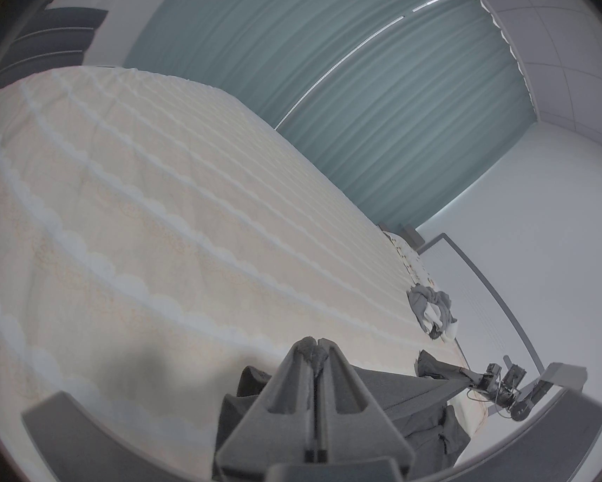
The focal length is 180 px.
1. Farther one, point 289,312 or point 397,370?
point 397,370
2. Please estimate how far point 249,191 lies from point 187,223. I need it in cm. Number only.
15.7
3. How much distance separates the camera from point 196,280? I need it in cm. Number only.
14.8
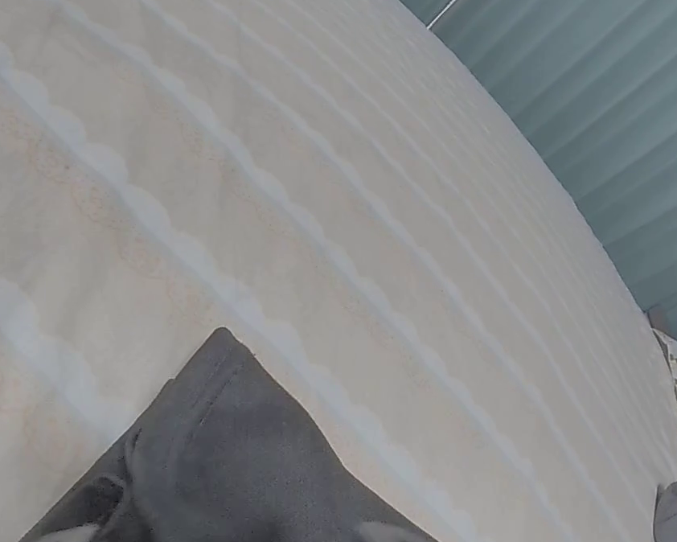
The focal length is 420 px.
4. Farther one, point 507,282 or point 9,45?
point 507,282
5. Please estimate how far point 196,14 lies from point 276,50. I need it in cm. Number only.
7.8
6. How much distance separates the camera from point 428,208? I need it in cm. Number only.
37.2
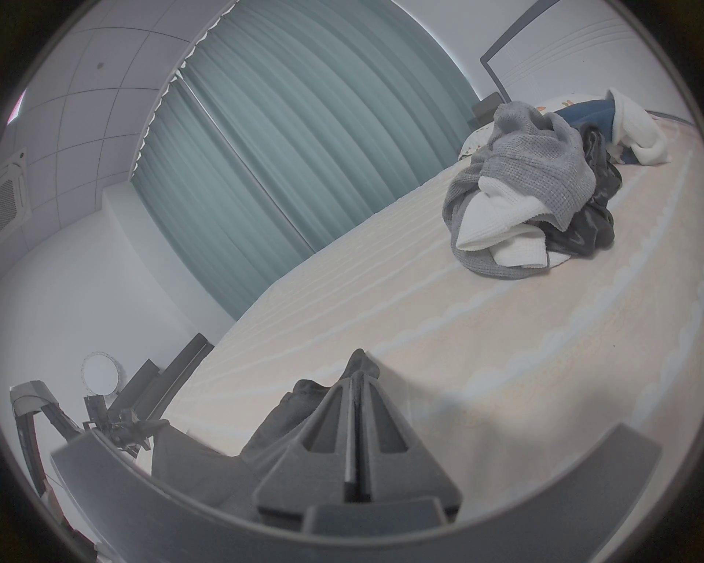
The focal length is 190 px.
7. Farther one, point 499,245 or point 266,193?
point 266,193
8. Please estimate how far point 327,195 lies from point 266,193. I need it in cm. Number only.
51.2
9. How much distance separates the camera from point 327,195? I need it in cm. Number only.
130.0
